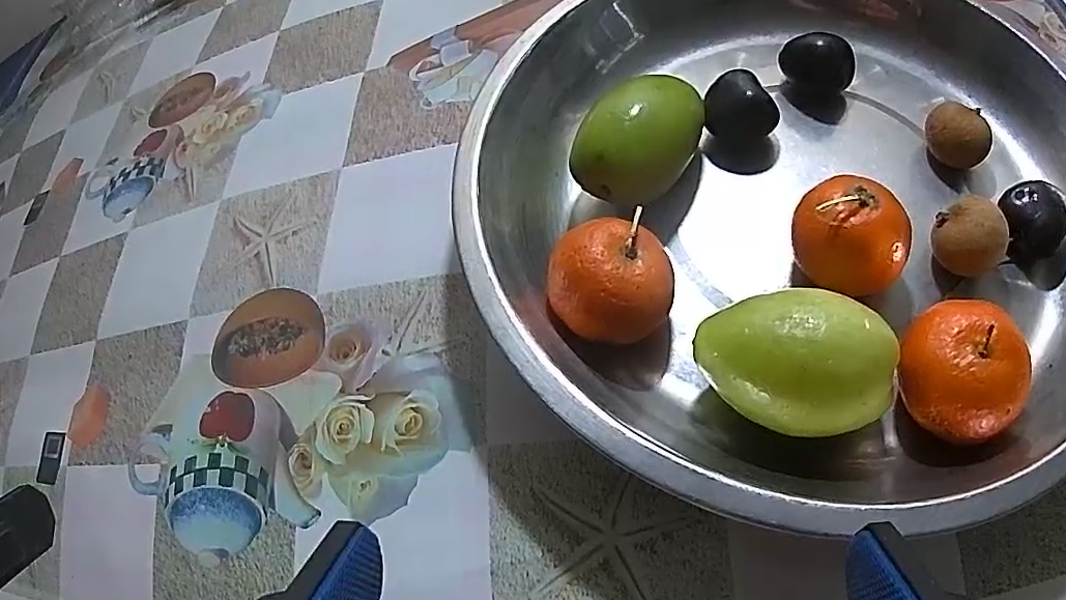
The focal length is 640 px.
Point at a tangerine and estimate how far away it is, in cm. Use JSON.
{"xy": [609, 267], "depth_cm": 17.1}
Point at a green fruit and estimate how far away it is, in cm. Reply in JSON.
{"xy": [805, 361], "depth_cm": 15.0}
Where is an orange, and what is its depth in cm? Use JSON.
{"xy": [966, 361], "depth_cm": 14.6}
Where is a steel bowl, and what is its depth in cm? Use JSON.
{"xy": [695, 15], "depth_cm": 23.6}
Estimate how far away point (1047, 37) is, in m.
0.232
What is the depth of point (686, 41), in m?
0.239
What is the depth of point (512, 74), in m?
0.205
